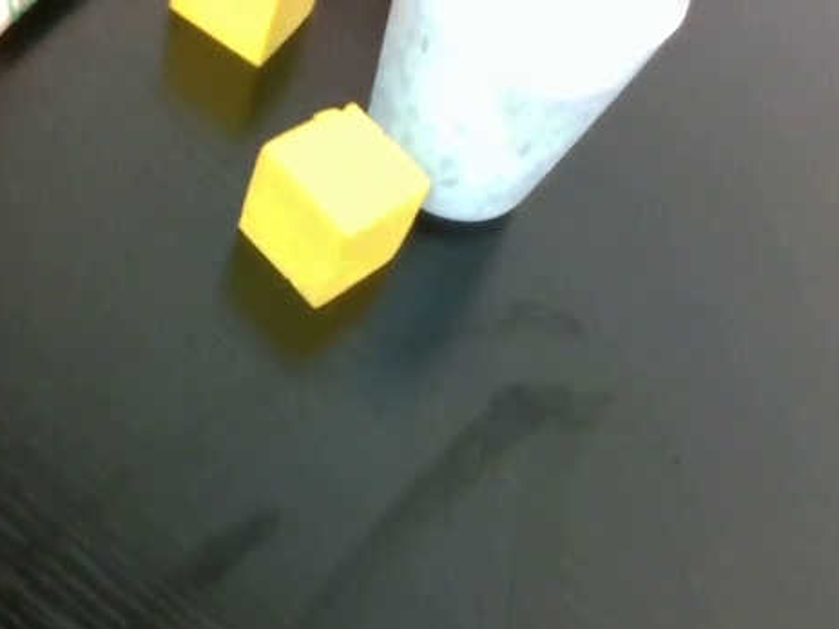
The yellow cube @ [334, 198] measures 0.05m across.
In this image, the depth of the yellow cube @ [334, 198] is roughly 0.31m.
